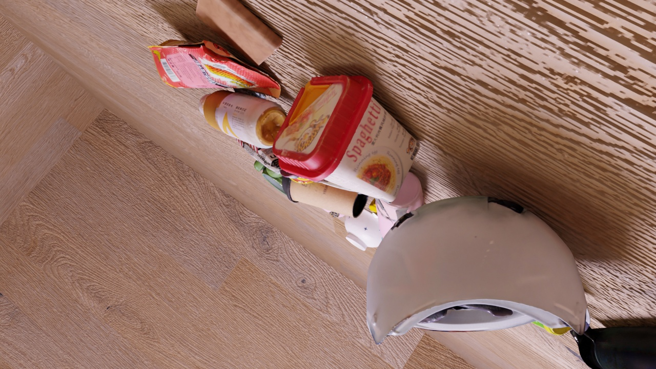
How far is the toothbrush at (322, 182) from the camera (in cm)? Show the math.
Edge pixels: (280, 173), (348, 190)
Physical span across the view ≈ 9.6 cm
Span in pixels = √((348 - 280)² + (190 - 173)²) = 70 px
Focal length ≈ 470 px
Distance = focal length · physical span / span in pixels = 470 · 9.6 / 70 = 64.5 cm
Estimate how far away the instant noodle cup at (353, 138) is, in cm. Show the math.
Edge pixels: (287, 114), (415, 156)
Physical span across the view ≈ 14.7 cm
Span in pixels = √((415 - 287)² + (156 - 114)²) = 135 px
Distance = focal length · physical span / span in pixels = 470 · 14.7 / 135 = 51.2 cm
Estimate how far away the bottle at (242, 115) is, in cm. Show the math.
Edge pixels: (201, 99), (279, 130)
Physical span across the view ≈ 12.8 cm
Span in pixels = √((279 - 201)² + (130 - 99)²) = 84 px
Distance = focal length · physical span / span in pixels = 470 · 12.8 / 84 = 71.6 cm
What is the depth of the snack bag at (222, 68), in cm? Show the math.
Edge pixels: (157, 70), (277, 82)
Physical span across the view ≈ 17.2 cm
Span in pixels = √((277 - 157)² + (82 - 70)²) = 121 px
Distance = focal length · physical span / span in pixels = 470 · 17.2 / 121 = 66.8 cm
